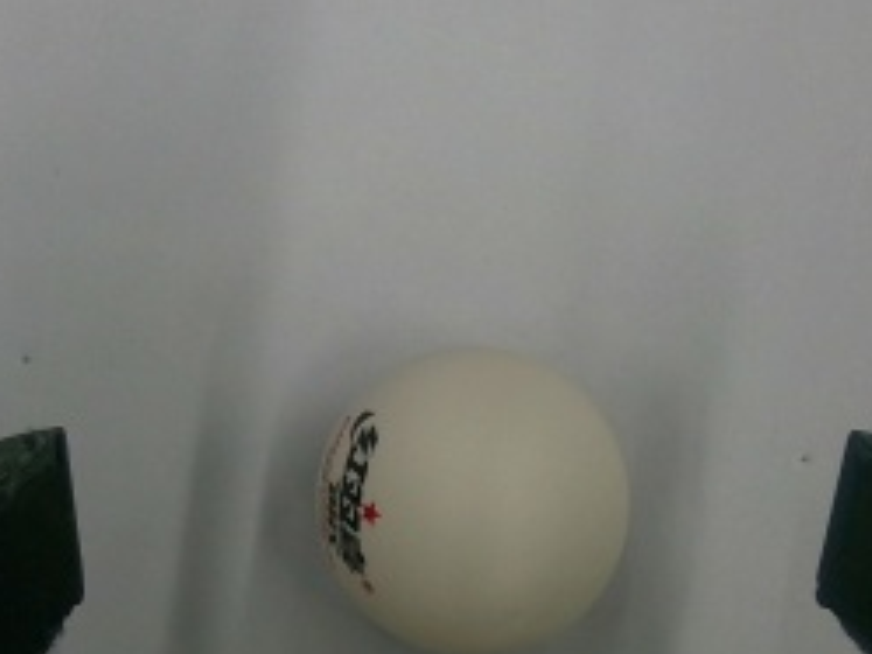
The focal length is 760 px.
- Checking: how far is the white ball near 471,470 from my camera right now?
- 0.085 m
- Tell me the width of the white ball near 471,470 in the real world.
- 0.038 m
